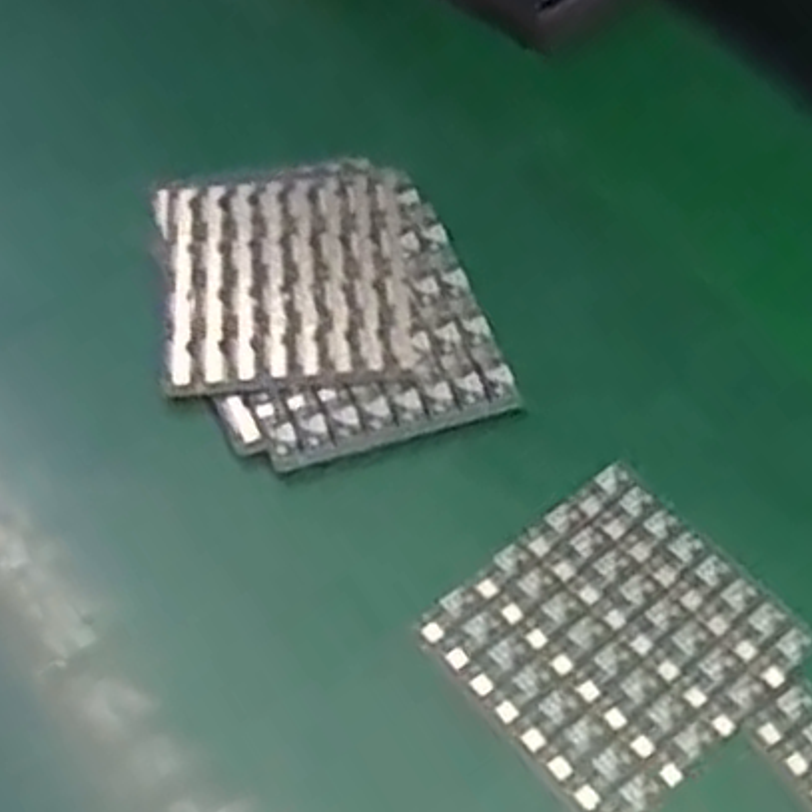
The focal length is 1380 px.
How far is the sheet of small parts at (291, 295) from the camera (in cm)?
55.5
